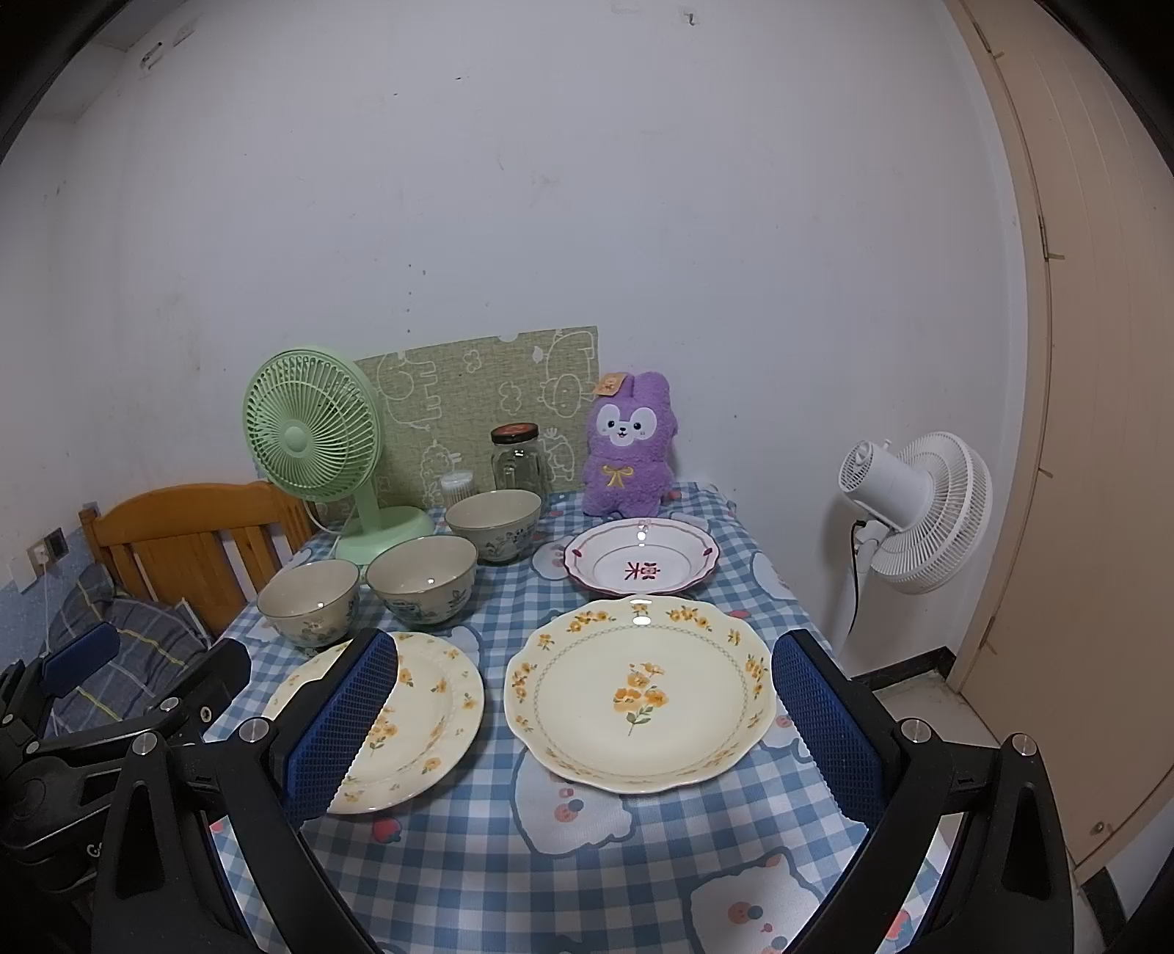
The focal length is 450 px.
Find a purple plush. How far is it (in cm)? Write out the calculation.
Location: (633, 425)
Opposite edges: (588, 441), (668, 447)
Size in pixels = sqrt((668 - 588)^2 + (447 - 441)^2) = 80 px
Real size ≈ 11.8 cm
Depth = focal length * real size / size in pixels = 450 * 11.8 / 80 = 66.4 cm
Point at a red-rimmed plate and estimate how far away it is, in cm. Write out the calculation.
Location: (646, 555)
Opposite edges: (564, 560), (719, 552)
Size in pixels = sqrt((719 - 564)^2 + (560 - 552)^2) = 155 px
Real size ≈ 17.8 cm
Depth = focal length * real size / size in pixels = 450 * 17.8 / 155 = 51.7 cm
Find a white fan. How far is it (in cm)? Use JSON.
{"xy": [927, 494], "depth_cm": 58.3}
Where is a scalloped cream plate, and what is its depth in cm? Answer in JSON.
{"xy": [637, 693], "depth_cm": 34.9}
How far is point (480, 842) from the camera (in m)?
0.23
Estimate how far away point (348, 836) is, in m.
0.23
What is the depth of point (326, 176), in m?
0.53
